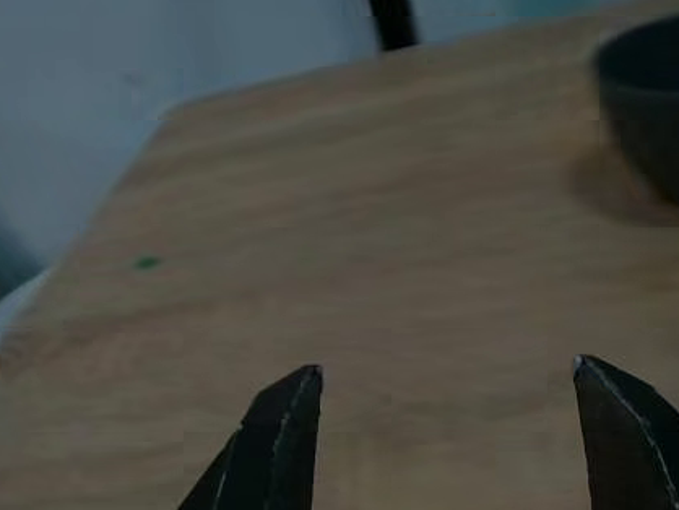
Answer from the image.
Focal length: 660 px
Prompt: Using depth, how far is the spot at pixel [520, 265] from the spot at pixel [457, 400]? A rough figure will do.
Response: In the real scene, the spot at pixel [520, 265] and the spot at pixel [457, 400] are separated by 3 in, point to point.

Prompt: Estimate the distance from the camera to the spot at pixel [457, 400]. A rough figure will do.
Response: In camera coordinates, the spot at pixel [457, 400] has a depth of 9 in.

Prompt: In this picture, how far from the camera is the spot at pixel [424, 505]? A rough figure will do.
Response: The camera sees the spot at pixel [424, 505] at a depth of 7 in.

Prompt: nearer the camera? the spot at pixel [520, 265] or the spot at pixel [286, 392]
Response: Between the spot at pixel [520, 265] and the spot at pixel [286, 392], the lens is nearest to the spot at pixel [286, 392].

Prompt: Depth to the spot at pixel [203, 299], please. A rough figure will do.
Response: Along the camera's viewing axis, the spot at pixel [203, 299] is 13 in out.

